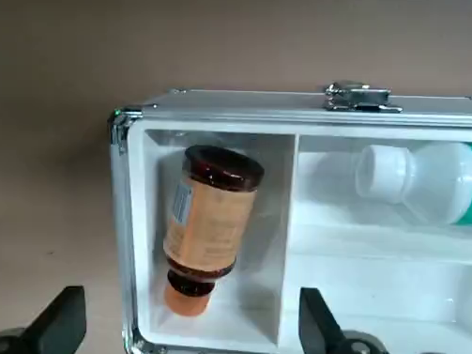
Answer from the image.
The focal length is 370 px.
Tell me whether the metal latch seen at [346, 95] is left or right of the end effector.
Right.
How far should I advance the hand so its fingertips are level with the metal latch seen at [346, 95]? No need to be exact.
3 centimetres.
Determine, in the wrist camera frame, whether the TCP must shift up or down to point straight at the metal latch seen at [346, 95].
Up.
